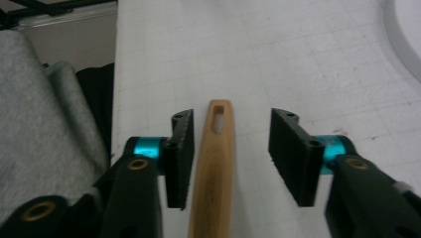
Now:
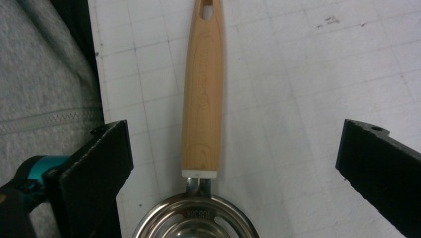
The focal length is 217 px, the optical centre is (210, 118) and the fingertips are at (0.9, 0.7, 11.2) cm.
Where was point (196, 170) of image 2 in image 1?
out of view
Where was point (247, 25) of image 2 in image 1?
[257, 134]
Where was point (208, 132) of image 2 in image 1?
out of view
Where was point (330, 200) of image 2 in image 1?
out of view
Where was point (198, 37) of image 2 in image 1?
[207, 152]
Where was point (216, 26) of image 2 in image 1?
[226, 138]
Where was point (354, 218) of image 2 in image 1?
out of view
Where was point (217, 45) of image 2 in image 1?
[227, 159]
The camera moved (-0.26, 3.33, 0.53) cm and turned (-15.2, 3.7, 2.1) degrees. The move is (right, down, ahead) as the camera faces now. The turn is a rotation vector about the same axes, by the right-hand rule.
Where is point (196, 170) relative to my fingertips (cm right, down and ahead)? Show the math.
Same point in image 1: out of view, so can't triangulate
Depth by eye ≈ 11.9 cm
Right of the camera = (x - centre x) * depth / focal length = (196 - 210) * 11.9 / 217 = -0.8 cm
Down from the camera = (y - centre y) * depth / focal length = (170 - 118) * 11.9 / 217 = 2.9 cm
Offset = (right, down, depth) - fingertips = (-0.8, 2.9, 11.9) - (0.9, 0.7, 11.2) = (-1.7, 2.2, 0.7) cm
Would closing now pinch that exact spot? no
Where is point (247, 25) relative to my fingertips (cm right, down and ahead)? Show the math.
Same point in image 1: (257, 134)
Lens distortion: small
With the camera's turn undone = (257, 134) rotated by (15.2, -3.7, -2.1) degrees = (243, 75)
Parallax in y = 75 - 25 = 50 px
Pixels from centre = 75 - 118 = -43 px
Depth = (focal length * move down - pixels from centre * move ahead) / parallax = (217 * 3.33 - (-43) * 0.53) / 50 = (722.61 - (-22.79)) / 50 = 745.4 / 50 = 14.9 cm
Right of the camera = (x - centre x) * depth / focal length = (247 - 210) * 14.9 / 217 = 2.5 cm
Down from the camera = (y - centre y) * depth / focal length = (25 - 118) * 14.9 / 217 = -6.4 cm
Offset = (right, down, depth) - fingertips = (2.5, -6.4, 14.9) - (0.9, 0.7, 11.2) = (1.6, -7.1, 3.7) cm
Would closing now pinch that exact spot? no
